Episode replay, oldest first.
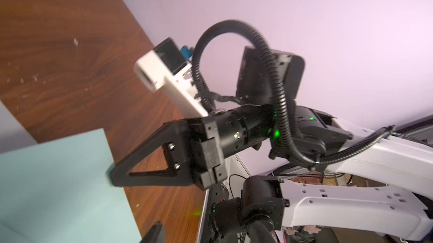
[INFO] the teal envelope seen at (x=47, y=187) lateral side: Left.
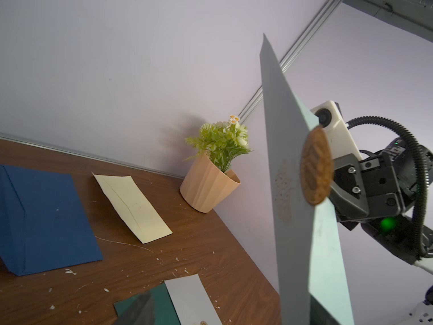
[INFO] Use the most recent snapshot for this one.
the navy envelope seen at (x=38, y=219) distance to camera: 12.4 in.
